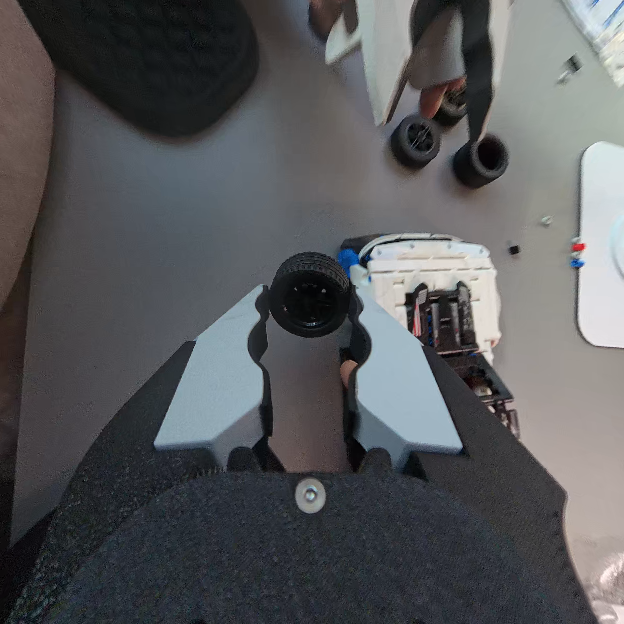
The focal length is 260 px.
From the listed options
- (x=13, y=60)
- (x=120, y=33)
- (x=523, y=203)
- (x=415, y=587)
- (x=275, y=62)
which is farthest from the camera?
(x=523, y=203)

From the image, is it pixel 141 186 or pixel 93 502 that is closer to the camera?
pixel 93 502

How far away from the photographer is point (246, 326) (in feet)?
0.33

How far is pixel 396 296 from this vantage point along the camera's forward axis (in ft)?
0.60

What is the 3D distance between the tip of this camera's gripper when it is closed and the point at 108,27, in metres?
0.22

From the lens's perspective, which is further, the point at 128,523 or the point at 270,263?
the point at 270,263

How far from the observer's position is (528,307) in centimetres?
26.8

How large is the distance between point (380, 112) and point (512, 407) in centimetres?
28.6

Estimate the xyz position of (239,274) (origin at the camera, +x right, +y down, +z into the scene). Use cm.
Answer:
(-5.7, -3.0, 20.5)

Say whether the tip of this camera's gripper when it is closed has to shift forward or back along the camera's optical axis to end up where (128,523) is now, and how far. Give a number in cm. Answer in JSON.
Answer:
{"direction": "back", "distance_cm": 10.6}

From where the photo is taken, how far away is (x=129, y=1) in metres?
0.18

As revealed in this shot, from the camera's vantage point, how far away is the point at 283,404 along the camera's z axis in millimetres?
211

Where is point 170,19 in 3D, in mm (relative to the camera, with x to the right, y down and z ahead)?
(-98, -203, 181)

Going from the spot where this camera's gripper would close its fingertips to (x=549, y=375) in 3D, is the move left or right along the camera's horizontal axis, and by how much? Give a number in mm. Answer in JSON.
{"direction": "right", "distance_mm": 246}

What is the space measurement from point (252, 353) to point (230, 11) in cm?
25.7

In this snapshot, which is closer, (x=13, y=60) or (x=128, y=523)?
(x=128, y=523)

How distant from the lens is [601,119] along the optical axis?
29.8 centimetres

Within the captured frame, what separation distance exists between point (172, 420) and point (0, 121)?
0.21 meters

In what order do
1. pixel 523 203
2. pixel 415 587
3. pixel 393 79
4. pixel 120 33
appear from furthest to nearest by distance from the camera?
pixel 523 203 → pixel 120 33 → pixel 393 79 → pixel 415 587

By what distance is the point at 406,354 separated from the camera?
88mm

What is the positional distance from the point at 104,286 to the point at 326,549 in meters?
0.21

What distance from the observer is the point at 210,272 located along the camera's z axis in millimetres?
201

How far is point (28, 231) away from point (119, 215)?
0.171ft

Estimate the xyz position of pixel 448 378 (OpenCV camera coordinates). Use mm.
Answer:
(41, 20, 79)

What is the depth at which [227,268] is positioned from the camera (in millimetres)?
204

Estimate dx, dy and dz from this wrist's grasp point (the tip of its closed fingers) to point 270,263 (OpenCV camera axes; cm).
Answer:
(-3.4, -2.4, 5.8)

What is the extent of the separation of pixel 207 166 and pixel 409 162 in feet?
0.56
